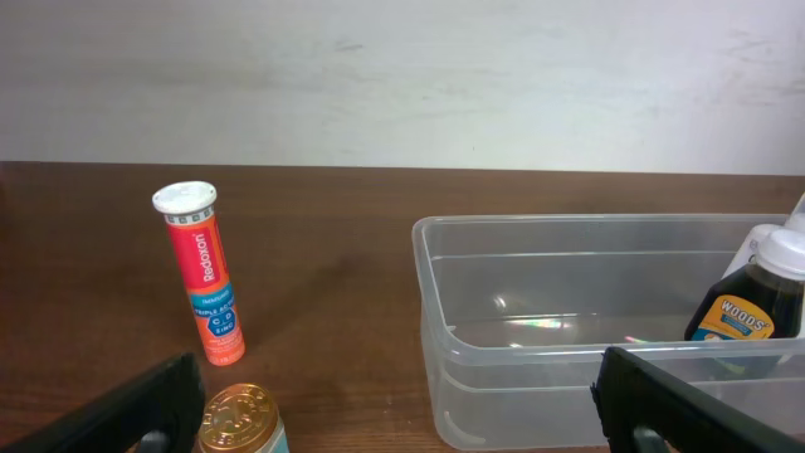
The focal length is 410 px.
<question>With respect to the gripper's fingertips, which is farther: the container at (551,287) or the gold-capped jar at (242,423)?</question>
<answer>container</answer>
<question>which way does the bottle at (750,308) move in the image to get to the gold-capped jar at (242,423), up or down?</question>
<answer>down</answer>
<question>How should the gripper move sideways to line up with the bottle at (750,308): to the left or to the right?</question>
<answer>right</answer>
